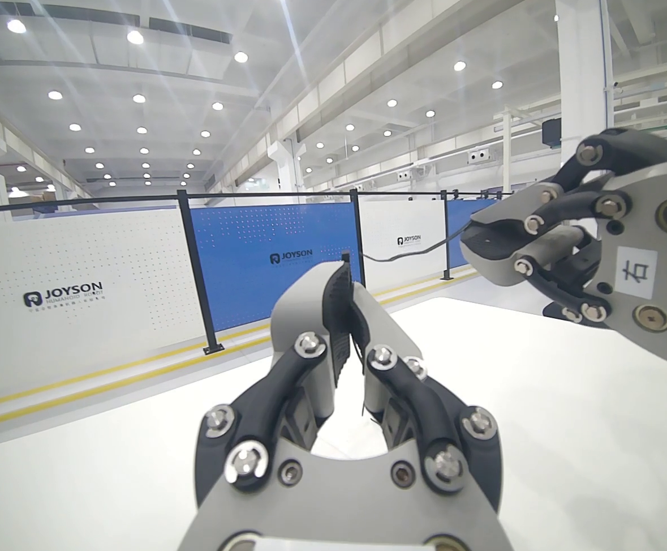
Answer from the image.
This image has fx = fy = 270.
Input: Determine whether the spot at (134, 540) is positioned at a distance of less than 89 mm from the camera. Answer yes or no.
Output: no
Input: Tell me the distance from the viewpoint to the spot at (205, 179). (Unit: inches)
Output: 327.3 in
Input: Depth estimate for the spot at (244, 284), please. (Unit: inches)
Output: 82.8 in
